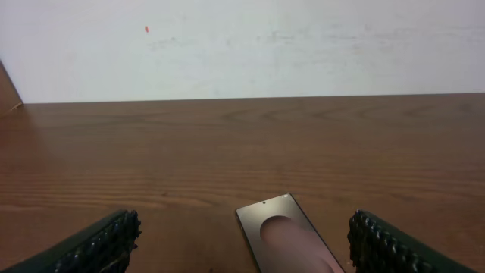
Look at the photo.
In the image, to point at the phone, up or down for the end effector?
Move the hand down.
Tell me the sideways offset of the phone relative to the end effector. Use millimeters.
Estimate: 47mm right.
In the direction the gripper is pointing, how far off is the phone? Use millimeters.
108mm from the fingertips.
